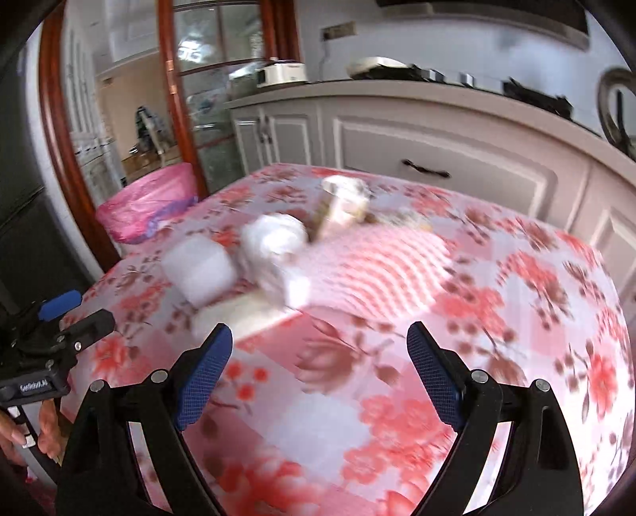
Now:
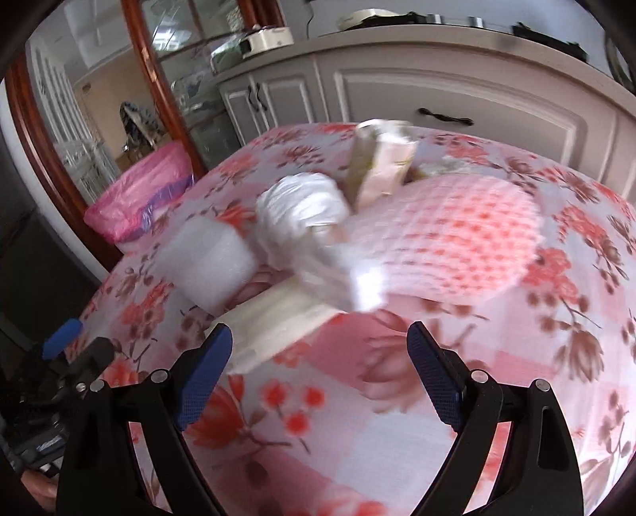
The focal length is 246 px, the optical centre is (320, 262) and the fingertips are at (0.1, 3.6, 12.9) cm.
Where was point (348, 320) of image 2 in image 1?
[295, 324]
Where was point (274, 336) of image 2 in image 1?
[238, 328]
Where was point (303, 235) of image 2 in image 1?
[266, 257]
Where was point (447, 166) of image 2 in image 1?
[400, 217]
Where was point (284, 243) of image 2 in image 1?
[255, 262]
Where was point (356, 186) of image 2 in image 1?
[317, 227]
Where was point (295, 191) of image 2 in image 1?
[269, 227]
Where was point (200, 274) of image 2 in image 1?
[193, 278]
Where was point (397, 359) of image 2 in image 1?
[325, 355]
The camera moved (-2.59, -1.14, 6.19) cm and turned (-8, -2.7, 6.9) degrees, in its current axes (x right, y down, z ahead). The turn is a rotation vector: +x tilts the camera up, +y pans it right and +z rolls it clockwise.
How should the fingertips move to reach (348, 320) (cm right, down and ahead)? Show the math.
In image 1: (295, 324)
Lens distortion: small
Corrected for the turn = (295, 324) rotated by (8, 2.7, -6.9) degrees = (313, 290)
Parallax in x = 313 - 348 = -35 px
Pixels from centre = 313 - 320 = -7 px
Depth = (focal length * move right - pixels from centre * move ahead) / parallax = (246 * (-2.59) - (-7) * 6.19) / (-35) = (-637.14 - (-43.33)) / (-35) = -593.81 / (-35) = 17.0 cm
Right of the camera = (x - centre x) * depth / focal length = (348 - 320) * 17.0 / 246 = 1.9 cm
Down from the camera = (y - centre y) * depth / focal length = (320 - 262) * 17.0 / 246 = 4.0 cm
From the fingertips = (right, down, depth) - fingertips = (1.9, 4.0, 17.0) - (0.1, 3.6, 12.9) = (1.8, 0.4, 4.1) cm
Would closing now pinch that exact spot? no
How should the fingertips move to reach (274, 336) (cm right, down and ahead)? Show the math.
In image 1: (238, 328)
Lens distortion: small
Corrected for the turn = (238, 328) rotated by (8, 2.7, -6.9) degrees = (259, 300)
Parallax in y = 300 - 336 = -36 px
Pixels from centre = 300 - 262 = 38 px
Depth = (focal length * move down - pixels from centre * move ahead) / parallax = (246 * (-1.14) - 38 * 6.19) / (-36) = (-280.44 - 235.22) / (-36) = -515.66 / (-36) = 14.3 cm
Right of the camera: about -2.8 cm
Down from the camera: about 4.5 cm
From the fingertips = (right, down, depth) - fingertips = (-2.8, 4.5, 14.3) - (0.1, 3.6, 12.9) = (-2.9, 0.9, 1.4) cm
Would closing now pinch that exact spot? maybe
